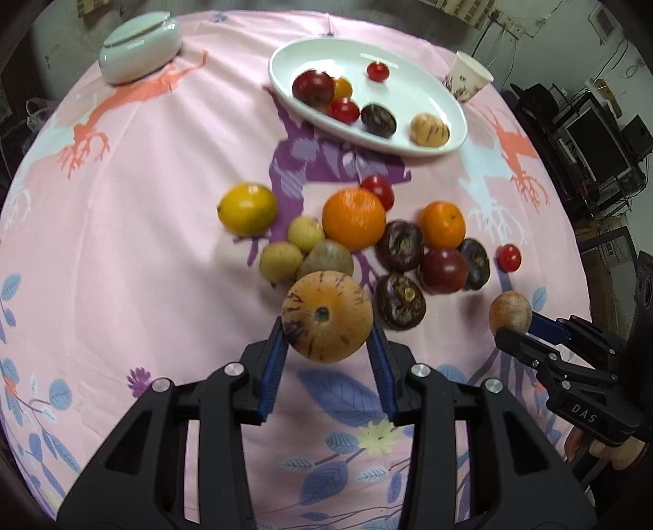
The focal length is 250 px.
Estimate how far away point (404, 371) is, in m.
0.081
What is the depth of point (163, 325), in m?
0.146
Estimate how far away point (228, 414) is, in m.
0.056
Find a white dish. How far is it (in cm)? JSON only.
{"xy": [411, 91], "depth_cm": 29.5}
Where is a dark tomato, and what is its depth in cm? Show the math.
Position in the image: (377, 184)
Opposite edges: (367, 177), (394, 202)
Size in pixels = sqrt((394 - 367)^2 + (202 - 177)^2) = 37 px
Real size ≈ 3.0 cm
Distance = focal length * real size / size in pixels = 250 * 3.0 / 37 = 20.3 cm
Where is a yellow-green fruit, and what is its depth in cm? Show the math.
Position in the image: (248, 208)
Opposite edges: (231, 231), (265, 186)
Size in pixels = sqrt((265 - 231)^2 + (231 - 186)^2) = 56 px
Real size ≈ 3.8 cm
Distance = focal length * real size / size in pixels = 250 * 3.8 / 56 = 17.0 cm
